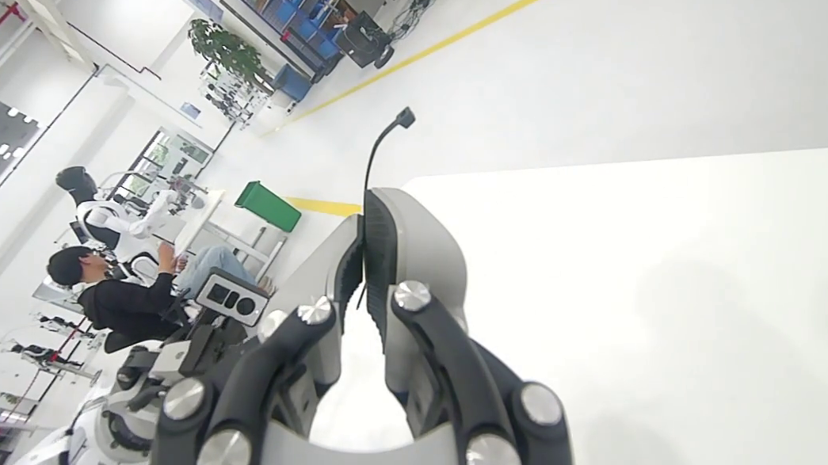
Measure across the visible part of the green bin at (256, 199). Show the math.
Physical size ≈ 48.3 cm
Opposite edges: (242, 191), (298, 220)
Size in pixels = √((298 − 242)² + (220 − 191)²) = 63 px
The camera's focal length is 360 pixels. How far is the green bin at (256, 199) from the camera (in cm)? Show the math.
Depth = focal length × physical size ÷ size in pixels = 360 × 48.3 ÷ 63 = 276.0 cm
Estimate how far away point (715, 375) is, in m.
0.23
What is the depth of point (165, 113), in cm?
609.6
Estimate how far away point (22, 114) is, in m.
5.50
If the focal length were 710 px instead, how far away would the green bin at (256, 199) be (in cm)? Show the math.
Depth = focal length × physical size ÷ size in pixels = 710 × 48.3 ÷ 63 = 544.3 cm
